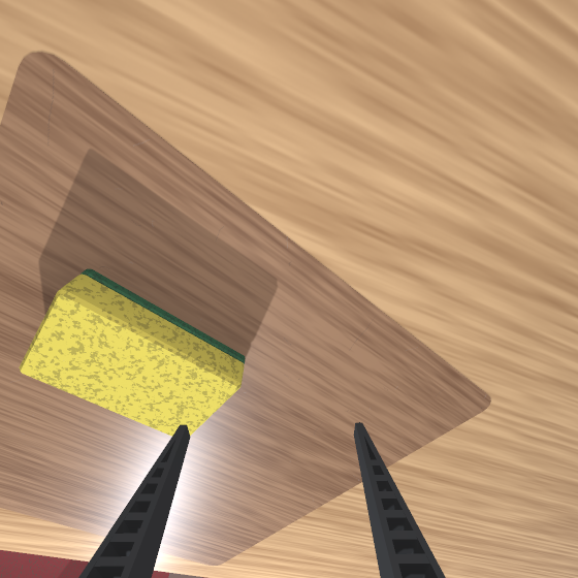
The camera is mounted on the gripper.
The z-distance from the camera to the sponge located at (131, 356) is 17.0 centimetres.
In the depth comparison of pixel (541, 470) and pixel (318, 19), the closer one is pixel (318, 19).
Measured from the camera, the farther of pixel (576, 356) and pixel (126, 57) is pixel (576, 356).
The front-to-back separation from pixel (435, 508) back to pixel (509, 566) is 8.5 centimetres.
Seen from the camera, pixel (217, 225) lies at a depth of 16.0 centimetres.
